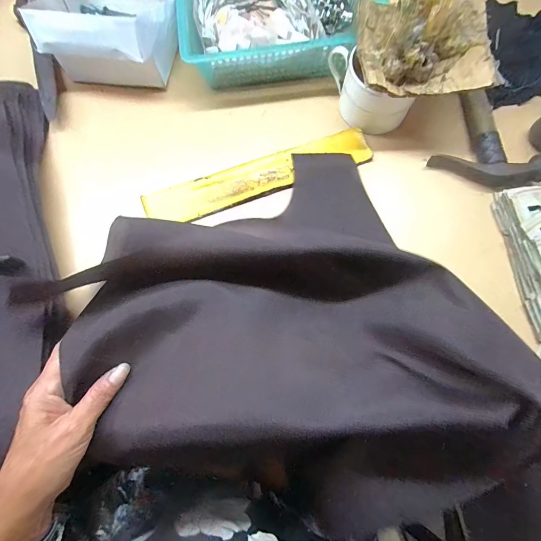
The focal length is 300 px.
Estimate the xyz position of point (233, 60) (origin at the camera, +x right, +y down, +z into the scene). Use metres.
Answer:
(-0.042, -0.241, 0.348)

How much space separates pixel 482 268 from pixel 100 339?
1.305 feet

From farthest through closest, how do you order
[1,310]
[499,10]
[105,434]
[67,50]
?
[499,10]
[67,50]
[1,310]
[105,434]

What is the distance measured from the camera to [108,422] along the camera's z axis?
0.246 metres

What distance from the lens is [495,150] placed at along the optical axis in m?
0.354

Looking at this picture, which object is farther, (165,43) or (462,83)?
(165,43)

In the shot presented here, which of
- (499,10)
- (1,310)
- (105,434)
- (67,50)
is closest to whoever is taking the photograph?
(105,434)

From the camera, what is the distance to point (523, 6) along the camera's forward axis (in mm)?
445

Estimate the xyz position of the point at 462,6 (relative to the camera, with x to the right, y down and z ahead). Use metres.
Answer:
(0.207, -0.284, 0.327)

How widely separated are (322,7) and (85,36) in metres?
0.303

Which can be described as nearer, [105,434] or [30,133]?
[105,434]

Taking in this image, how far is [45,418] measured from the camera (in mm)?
225

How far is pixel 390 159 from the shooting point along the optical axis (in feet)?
1.220

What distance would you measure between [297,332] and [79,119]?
1.197ft

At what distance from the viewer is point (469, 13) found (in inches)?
12.79

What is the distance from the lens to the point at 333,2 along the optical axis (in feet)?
1.351

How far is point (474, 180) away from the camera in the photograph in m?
0.362

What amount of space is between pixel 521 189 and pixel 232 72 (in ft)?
1.190

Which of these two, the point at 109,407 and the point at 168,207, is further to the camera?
the point at 168,207

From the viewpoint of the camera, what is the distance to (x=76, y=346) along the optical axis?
248mm

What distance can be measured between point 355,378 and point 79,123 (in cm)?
42.0

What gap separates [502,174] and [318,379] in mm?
315

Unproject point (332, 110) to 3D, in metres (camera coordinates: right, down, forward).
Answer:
(0.080, -0.207, 0.393)
